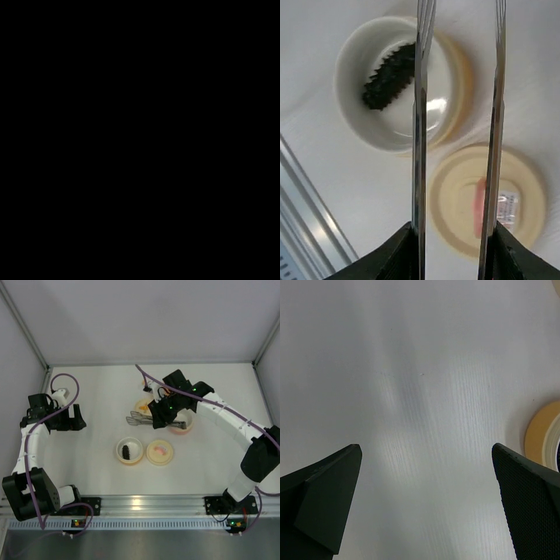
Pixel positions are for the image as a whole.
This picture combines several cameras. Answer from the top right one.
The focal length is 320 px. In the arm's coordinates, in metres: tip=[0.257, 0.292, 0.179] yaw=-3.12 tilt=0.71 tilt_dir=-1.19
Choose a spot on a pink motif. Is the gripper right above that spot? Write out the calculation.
Pink motif: pixel (479, 207)
Going straight down, the gripper lands at: (502, 170)
Gap right in the image ≈ -0.019 m
Gap up in the image ≈ -0.036 m
Image right, in the arm's axes = (cos(yaw), sin(yaw)) = (cos(-3.12), sin(-3.12)) = (-1.000, -0.022)
Image up, in the arm's axes = (-sin(yaw), cos(yaw)) = (0.022, -1.000)
Move = gap right × image right + gap up × image up = -0.019 × (-1.000, -0.022) + (-0.036) × (0.022, -1.000) = (0.018, 0.036) m
Goal = tip + move = (0.257, 0.292) + (0.018, 0.036) = (0.275, 0.328) m
Length of the move = √(0.018² + 0.036²) = 0.040 m
Lined up (within 0.02 m)? 0.040 ≥ 0.02, so no
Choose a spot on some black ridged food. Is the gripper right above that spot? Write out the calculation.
Black ridged food: pixel (387, 75)
Going straight down, the gripper lands at: (502, 170)
Gap right in the image ≈ -0.100 m
Gap up in the image ≈ 0.082 m
Image right, in the arm's axes = (cos(yaw), sin(yaw)) = (cos(-3.12), sin(-3.12)) = (-1.000, -0.022)
Image up, in the arm's axes = (-sin(yaw), cos(yaw)) = (0.022, -1.000)
Move = gap right × image right + gap up × image up = -0.100 × (-1.000, -0.022) + 0.082 × (0.022, -1.000) = (0.102, -0.080) m
Goal = tip + move = (0.257, 0.292) + (0.102, -0.080) = (0.359, 0.212) m
Length of the move = √(0.102² + (-0.080)²) = 0.130 m
Lined up (within 0.02 m)? 0.130 ≥ 0.02, so no
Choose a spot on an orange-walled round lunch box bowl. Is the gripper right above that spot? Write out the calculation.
Orange-walled round lunch box bowl: pixel (358, 106)
Going straight down, the gripper lands at: (502, 170)
Gap right in the image ≈ -0.131 m
Gap up in the image ≈ 0.055 m
Image right, in the arm's axes = (cos(yaw), sin(yaw)) = (cos(-3.12), sin(-3.12)) = (-1.000, -0.022)
Image up, in the arm's axes = (-sin(yaw), cos(yaw)) = (0.022, -1.000)
Move = gap right × image right + gap up × image up = -0.131 × (-1.000, -0.022) + 0.055 × (0.022, -1.000) = (0.132, -0.052) m
Goal = tip + move = (0.257, 0.292) + (0.132, -0.052) = (0.389, 0.240) m
Length of the move = √(0.132² + (-0.052)²) = 0.142 m
Lined up (within 0.02 m)? 0.142 ≥ 0.02, so no
